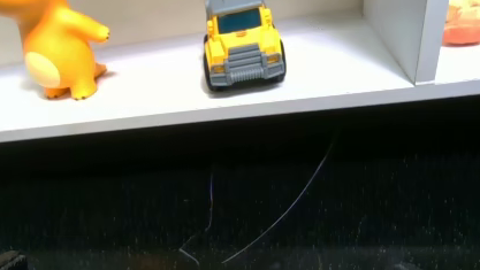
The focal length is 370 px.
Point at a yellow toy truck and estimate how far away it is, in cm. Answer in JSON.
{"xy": [243, 44], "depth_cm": 27.4}
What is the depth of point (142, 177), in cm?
39.5
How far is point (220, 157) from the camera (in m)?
0.392
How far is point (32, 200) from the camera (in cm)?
40.4
